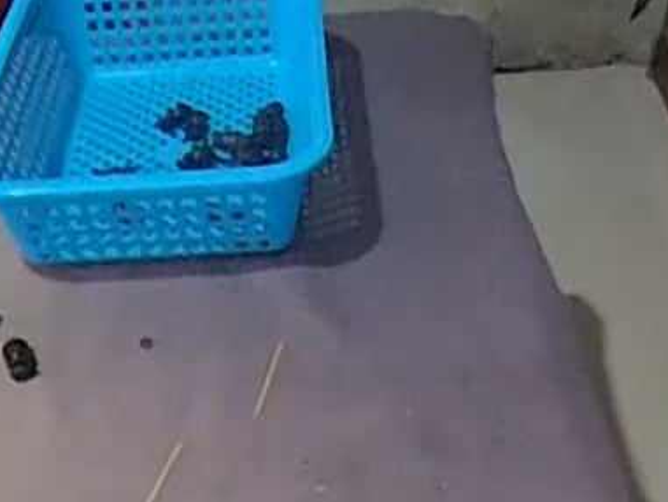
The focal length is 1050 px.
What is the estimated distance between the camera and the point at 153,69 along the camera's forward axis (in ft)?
2.699

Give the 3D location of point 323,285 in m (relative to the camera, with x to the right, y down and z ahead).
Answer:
(-0.006, 0.021, 0.634)

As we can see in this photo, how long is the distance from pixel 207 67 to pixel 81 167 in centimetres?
14.1

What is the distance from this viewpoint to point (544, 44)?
1794mm

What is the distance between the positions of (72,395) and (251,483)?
11.7cm

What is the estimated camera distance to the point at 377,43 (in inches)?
32.92

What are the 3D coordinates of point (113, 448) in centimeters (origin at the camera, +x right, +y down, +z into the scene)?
(-11.1, 9.9, 52.3)

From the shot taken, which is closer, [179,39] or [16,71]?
[16,71]

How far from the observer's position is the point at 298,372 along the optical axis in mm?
564

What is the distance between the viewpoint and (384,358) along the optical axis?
0.578 meters

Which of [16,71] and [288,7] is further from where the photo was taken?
[288,7]

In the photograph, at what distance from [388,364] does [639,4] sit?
4.363 feet

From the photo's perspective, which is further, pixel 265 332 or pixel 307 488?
pixel 265 332

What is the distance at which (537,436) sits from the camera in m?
0.535

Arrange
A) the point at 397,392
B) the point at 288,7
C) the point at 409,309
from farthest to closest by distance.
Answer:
the point at 288,7, the point at 409,309, the point at 397,392

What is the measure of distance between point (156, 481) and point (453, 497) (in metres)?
0.143

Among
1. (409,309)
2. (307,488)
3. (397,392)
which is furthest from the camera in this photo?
(409,309)

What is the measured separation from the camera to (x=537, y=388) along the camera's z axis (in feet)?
1.858

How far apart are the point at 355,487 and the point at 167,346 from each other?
14.9cm

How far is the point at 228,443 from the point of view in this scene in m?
0.524

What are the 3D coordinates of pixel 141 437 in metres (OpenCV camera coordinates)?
(-0.099, 0.095, 0.531)

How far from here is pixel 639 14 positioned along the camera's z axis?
1.746 meters

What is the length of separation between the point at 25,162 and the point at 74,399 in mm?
192
